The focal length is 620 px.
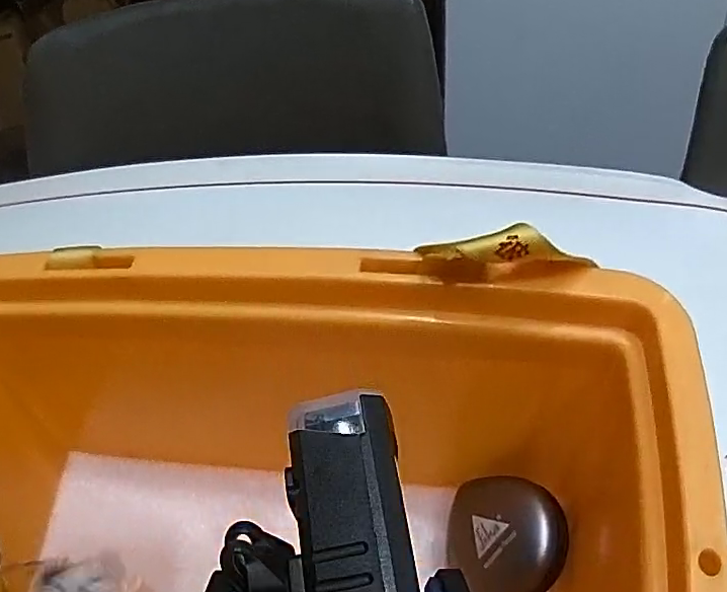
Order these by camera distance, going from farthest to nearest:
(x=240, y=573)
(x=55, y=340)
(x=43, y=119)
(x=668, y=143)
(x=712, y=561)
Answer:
(x=668, y=143), (x=43, y=119), (x=55, y=340), (x=712, y=561), (x=240, y=573)

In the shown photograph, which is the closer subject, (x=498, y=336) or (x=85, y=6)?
(x=498, y=336)

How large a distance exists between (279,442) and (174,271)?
0.103 metres

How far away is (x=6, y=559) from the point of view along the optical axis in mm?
247

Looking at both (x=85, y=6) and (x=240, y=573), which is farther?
(x=85, y=6)

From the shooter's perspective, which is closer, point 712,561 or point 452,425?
point 712,561

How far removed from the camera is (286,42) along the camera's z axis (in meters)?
0.499

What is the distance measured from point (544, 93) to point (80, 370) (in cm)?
76.6

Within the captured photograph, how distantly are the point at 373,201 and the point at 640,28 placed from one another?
558 mm

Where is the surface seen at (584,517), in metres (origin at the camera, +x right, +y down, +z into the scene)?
(0.086, 0.082, 0.219)

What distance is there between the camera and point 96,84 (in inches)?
20.20

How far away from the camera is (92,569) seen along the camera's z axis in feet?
0.845

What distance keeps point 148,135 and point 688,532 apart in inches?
20.74

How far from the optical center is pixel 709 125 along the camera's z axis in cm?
44.1

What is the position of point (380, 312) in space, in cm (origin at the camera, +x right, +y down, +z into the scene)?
(0.5, 0.5, 20.6)

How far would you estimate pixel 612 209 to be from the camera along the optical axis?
44.5 cm

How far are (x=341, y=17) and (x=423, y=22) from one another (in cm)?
6.7

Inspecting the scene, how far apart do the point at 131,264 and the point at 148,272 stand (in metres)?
0.011

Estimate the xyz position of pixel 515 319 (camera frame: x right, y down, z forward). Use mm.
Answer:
(50, 7, 201)

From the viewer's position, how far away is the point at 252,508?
28.6 cm

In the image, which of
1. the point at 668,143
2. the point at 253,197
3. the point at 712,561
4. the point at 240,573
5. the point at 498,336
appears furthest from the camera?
the point at 668,143

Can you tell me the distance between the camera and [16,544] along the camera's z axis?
0.257 meters

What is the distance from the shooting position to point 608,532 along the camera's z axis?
0.614ft
